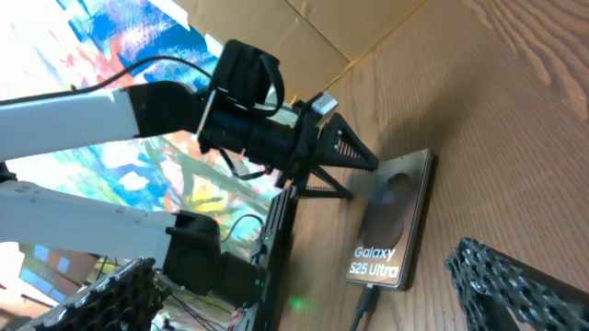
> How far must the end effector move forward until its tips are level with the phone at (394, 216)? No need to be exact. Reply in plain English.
Only counting the approach direction, the phone at (394, 216) is forward of the fingertip plane by 20 cm.
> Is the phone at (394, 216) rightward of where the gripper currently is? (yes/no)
Yes
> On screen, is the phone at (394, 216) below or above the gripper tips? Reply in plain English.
The phone at (394, 216) appears above the gripper tips in the photo.
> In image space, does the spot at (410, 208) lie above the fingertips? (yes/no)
Yes.
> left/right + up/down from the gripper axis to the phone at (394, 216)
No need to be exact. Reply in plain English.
The alignment correction needed for the phone at (394, 216) in the gripper frame is 11 cm right and 11 cm down.
